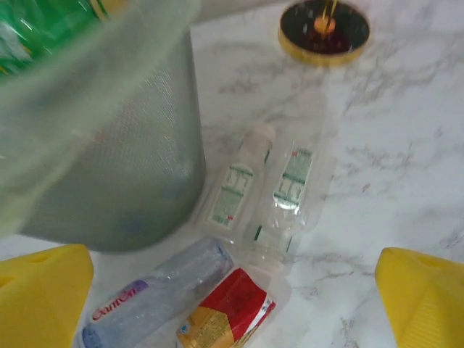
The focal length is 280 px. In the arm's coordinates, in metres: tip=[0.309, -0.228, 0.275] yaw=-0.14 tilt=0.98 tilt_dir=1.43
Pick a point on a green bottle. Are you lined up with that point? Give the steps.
Green bottle: at (36, 27)
Where the gripper would land if lowered straight down: (234, 295)
Offset right in the image ≈ -0.128 m
Offset up in the image ≈ 0.146 m
Image right, in the arm's axes = (cos(yaw), sin(yaw)) = (cos(-0.14), sin(-0.14)) = (0.990, -0.140)
Image up, in the arm's axes = (-sin(yaw), cos(yaw)) = (0.140, 0.990)
Move = offset right × image right + offset up × image up = -0.128 × (0.990, -0.140) + 0.146 × (0.140, 0.990) = (-0.106, 0.162) m
Goal = tip + move = (0.309, -0.228) + (-0.106, 0.162) = (0.203, -0.066) m
Length of the move = √((-0.106)² + 0.162²) = 0.194 m
Lined up (within 0.02 m)? 0.194 ≥ 0.02, so no
